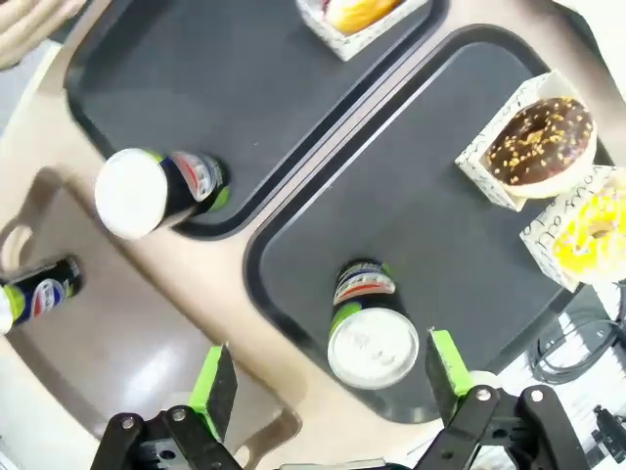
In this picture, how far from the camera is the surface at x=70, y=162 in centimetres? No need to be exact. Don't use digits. thirty-one centimetres
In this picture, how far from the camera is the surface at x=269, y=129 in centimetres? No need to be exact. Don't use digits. twenty-nine centimetres
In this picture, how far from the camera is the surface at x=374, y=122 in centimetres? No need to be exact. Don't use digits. twenty-eight centimetres
